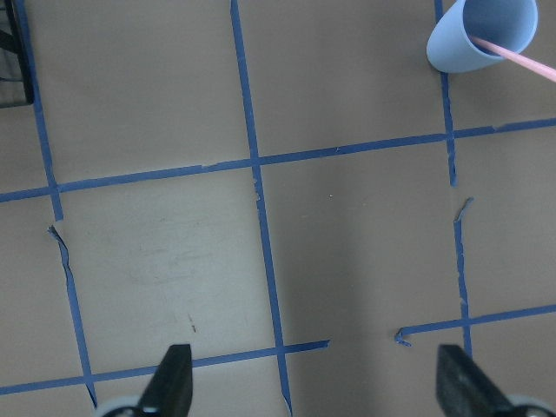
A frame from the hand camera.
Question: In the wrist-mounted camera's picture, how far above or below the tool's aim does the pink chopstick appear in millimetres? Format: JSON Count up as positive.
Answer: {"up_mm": 161}

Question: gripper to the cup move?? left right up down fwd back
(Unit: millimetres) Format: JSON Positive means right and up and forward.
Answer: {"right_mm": 223, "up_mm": 227, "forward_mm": 299}

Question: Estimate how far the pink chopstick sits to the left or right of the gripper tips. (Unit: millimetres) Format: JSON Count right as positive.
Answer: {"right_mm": 226}

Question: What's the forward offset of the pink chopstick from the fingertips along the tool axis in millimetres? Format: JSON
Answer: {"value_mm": 227}

